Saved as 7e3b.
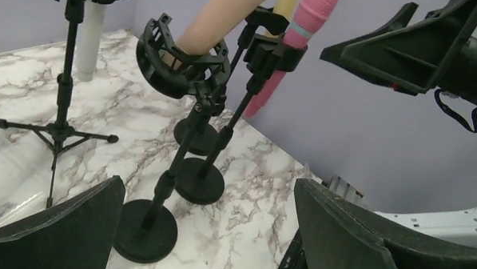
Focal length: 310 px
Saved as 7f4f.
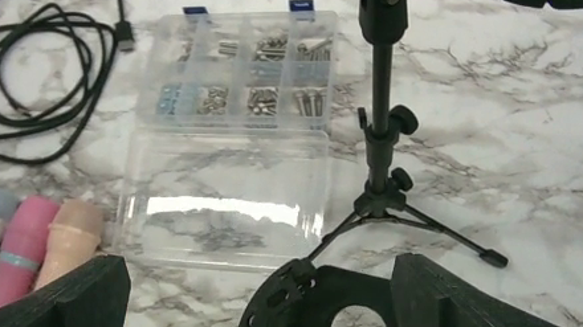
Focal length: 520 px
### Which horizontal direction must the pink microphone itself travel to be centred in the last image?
right

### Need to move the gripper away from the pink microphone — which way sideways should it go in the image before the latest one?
left

